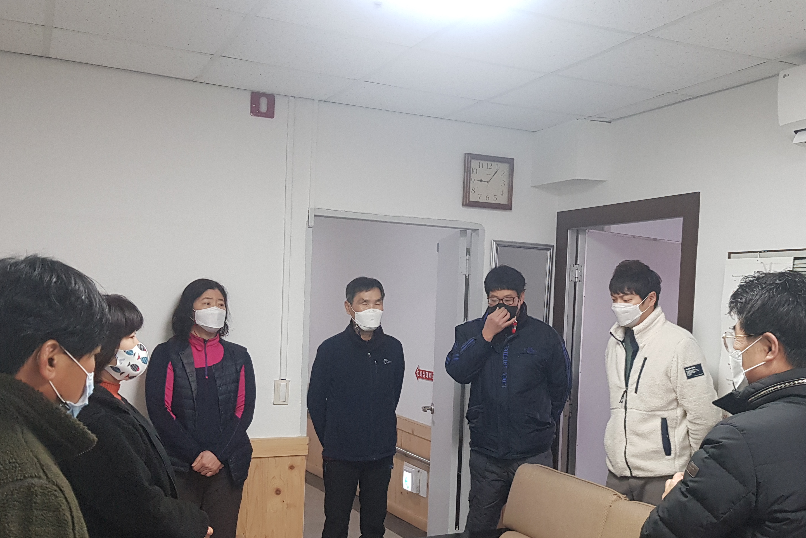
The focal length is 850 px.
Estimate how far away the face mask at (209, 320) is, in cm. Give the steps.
Endpoints: (193, 318), (226, 318)
Real size ~ 13.9 cm
Size in pixels = 226 - 193 = 33 px
Distance = focal length * real size / size in pixels = 850 * 13.9 / 33 = 358.0 cm
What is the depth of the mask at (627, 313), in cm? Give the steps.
Endpoints: (612, 311), (643, 311)
Real size ~ 12.4 cm
Size in pixels = 643 - 612 = 31 px
Distance = focal length * real size / size in pixels = 850 * 12.4 / 31 = 340.0 cm
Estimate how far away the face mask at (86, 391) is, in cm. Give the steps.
Endpoints: (61, 346), (75, 417)
Real size ~ 11.9 cm
Size in pixels = sqrt((75 - 61)**2 + (417 - 346)**2) = 72 px
Distance = focal length * real size / size in pixels = 850 * 11.9 / 72 = 140.5 cm
